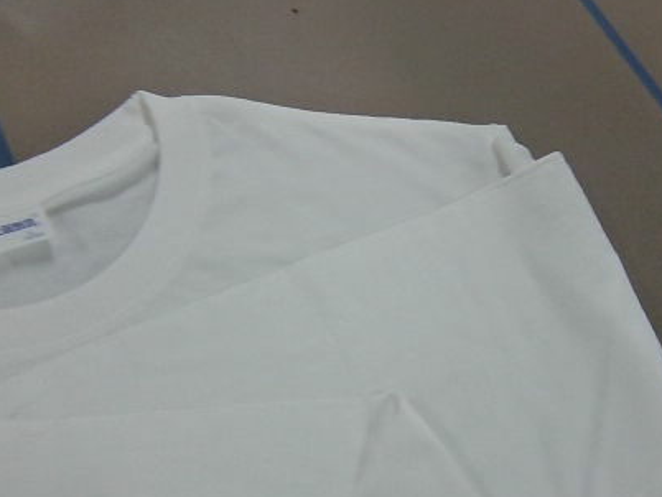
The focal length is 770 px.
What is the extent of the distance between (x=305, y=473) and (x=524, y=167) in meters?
0.220

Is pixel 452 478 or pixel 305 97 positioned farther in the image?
pixel 305 97

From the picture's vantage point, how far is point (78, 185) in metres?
0.388

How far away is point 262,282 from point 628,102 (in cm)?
28.2

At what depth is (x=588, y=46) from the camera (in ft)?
1.701

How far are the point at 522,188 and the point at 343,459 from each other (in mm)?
192

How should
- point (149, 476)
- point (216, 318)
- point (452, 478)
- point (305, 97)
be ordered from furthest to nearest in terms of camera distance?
point (305, 97)
point (216, 318)
point (452, 478)
point (149, 476)

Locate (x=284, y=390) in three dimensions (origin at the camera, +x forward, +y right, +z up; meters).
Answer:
(0.349, -0.021, -0.065)

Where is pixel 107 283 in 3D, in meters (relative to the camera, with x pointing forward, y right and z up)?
(0.364, -0.103, -0.017)

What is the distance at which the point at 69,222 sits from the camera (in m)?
0.378

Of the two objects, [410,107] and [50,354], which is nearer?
[50,354]

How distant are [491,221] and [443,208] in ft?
0.091

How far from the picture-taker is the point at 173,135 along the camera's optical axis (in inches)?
16.17

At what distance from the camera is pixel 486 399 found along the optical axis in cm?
36.4

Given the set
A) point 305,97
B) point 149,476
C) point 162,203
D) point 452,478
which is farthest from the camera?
point 305,97

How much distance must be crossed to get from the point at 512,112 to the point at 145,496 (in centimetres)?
30.8

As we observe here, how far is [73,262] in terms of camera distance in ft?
1.204

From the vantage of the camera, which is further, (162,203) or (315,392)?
(162,203)

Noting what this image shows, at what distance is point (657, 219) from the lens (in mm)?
450

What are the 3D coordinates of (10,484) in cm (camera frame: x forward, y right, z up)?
(30.8, -12.6, -9.3)

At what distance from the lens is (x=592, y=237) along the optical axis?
417mm

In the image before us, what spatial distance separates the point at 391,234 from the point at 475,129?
9.7 cm

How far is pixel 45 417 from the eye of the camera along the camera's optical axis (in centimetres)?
32.6
